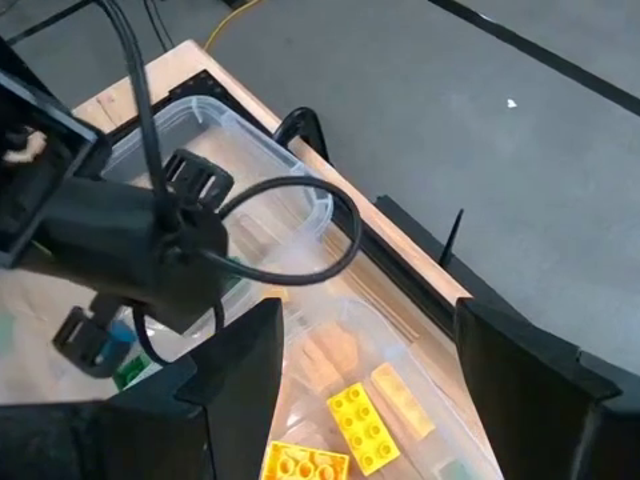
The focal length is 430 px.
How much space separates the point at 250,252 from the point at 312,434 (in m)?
0.193

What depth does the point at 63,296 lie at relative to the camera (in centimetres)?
48.1

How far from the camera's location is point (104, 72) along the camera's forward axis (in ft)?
6.721

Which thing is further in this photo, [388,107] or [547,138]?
[388,107]

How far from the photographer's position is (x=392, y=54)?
1.837 m

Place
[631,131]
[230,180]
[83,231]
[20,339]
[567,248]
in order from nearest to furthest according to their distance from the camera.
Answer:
[83,231], [230,180], [20,339], [567,248], [631,131]

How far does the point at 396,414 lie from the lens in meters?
0.365

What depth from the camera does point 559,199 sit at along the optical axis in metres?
1.381

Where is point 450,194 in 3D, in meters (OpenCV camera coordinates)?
(0.443, -0.156, 1.461)

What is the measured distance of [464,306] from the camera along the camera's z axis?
100 mm

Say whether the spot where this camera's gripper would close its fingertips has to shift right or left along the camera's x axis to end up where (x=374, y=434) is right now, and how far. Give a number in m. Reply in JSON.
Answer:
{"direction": "right", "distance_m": 0.030}

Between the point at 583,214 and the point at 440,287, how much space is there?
3.925ft

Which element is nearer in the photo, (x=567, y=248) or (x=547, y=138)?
(x=567, y=248)

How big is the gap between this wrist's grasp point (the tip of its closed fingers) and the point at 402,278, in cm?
31.7

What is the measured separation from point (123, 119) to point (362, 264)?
400mm

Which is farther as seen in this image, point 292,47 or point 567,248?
point 292,47

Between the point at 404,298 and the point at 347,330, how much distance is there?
0.206ft

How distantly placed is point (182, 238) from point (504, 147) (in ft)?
4.981

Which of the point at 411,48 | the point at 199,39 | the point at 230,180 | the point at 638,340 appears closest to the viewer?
the point at 230,180

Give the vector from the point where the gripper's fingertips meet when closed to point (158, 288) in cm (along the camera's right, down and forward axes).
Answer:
(-9.2, 0.5, 10.2)

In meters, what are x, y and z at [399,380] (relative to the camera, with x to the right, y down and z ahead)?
(0.070, 0.124, 0.378)

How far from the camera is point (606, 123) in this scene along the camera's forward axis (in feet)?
4.891

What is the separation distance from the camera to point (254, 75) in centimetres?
191.5

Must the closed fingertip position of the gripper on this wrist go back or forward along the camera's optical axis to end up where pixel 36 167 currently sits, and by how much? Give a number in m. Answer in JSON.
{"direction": "forward", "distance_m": 0.099}

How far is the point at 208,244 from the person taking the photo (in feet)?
0.792

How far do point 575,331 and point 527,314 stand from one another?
0.432 feet

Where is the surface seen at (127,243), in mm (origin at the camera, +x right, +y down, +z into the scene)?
(-88, 2, 199)
